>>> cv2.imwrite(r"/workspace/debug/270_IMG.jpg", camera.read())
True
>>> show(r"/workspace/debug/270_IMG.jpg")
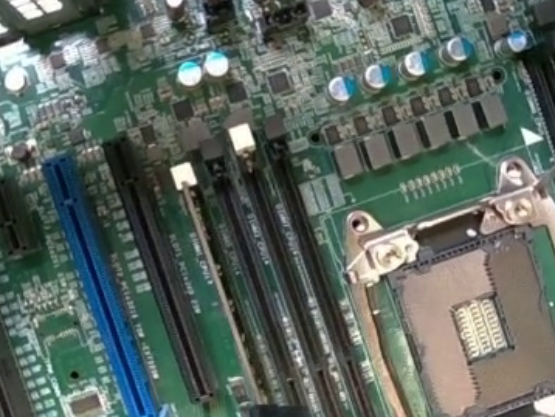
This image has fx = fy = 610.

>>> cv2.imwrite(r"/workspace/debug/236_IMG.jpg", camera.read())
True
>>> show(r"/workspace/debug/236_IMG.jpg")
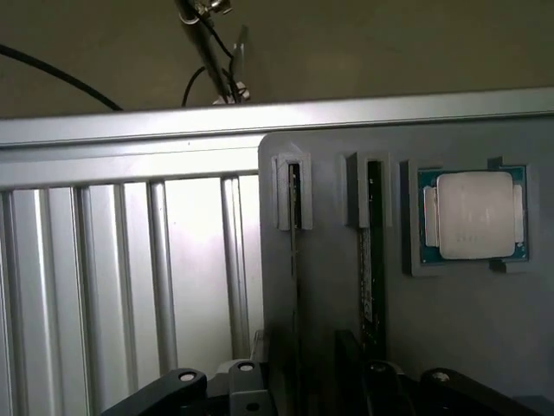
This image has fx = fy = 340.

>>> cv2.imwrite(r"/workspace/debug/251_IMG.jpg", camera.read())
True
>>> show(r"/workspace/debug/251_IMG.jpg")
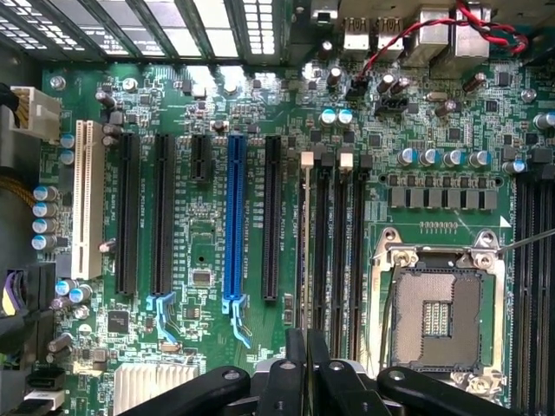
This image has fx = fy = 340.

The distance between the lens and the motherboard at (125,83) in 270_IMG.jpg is 20.1 cm.
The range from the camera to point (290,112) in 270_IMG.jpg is 20.7 cm.
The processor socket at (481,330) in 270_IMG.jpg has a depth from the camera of 21.4 cm.
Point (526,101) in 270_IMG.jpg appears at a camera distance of 21.5 cm.
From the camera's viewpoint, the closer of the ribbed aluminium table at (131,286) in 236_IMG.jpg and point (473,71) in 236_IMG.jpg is the ribbed aluminium table at (131,286) in 236_IMG.jpg.
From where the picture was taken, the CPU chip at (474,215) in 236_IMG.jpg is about 16.4 cm away.
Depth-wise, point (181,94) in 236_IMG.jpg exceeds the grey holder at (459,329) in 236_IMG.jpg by 84.3 cm.
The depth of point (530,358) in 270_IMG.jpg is 21.5 cm.
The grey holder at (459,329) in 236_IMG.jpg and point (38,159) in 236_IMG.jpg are 24.2 cm apart.
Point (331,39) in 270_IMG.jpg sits 20.8 cm from the camera.
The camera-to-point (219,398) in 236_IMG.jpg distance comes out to 9.8 cm.
